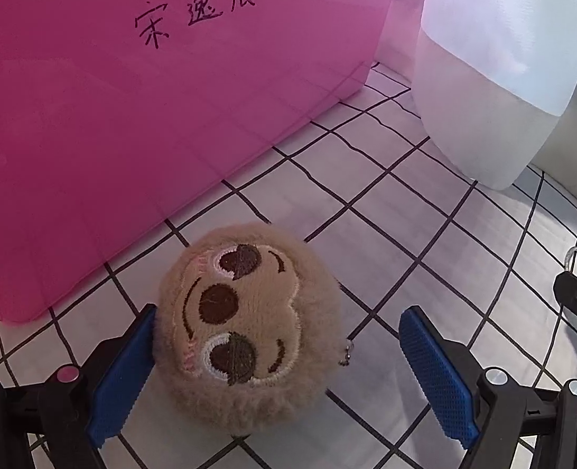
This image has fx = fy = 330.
- the round tan plush sloth-face charm at <250, 332> camera depth: 92 mm
- nearer item, the pink plastic bin at <114, 78> vs point <256, 72>: the pink plastic bin at <114, 78>
- camera depth of point <534, 210>: 182 mm
- point <112, 228>-to-point <383, 97> depth gap: 113 mm
- the round tan plush sloth-face charm at <250, 332>–the pink plastic bin at <114, 78> distance: 87 mm
- point <180, 276> depth: 104 mm
- point <239, 241> depth from viewpoint: 112 mm
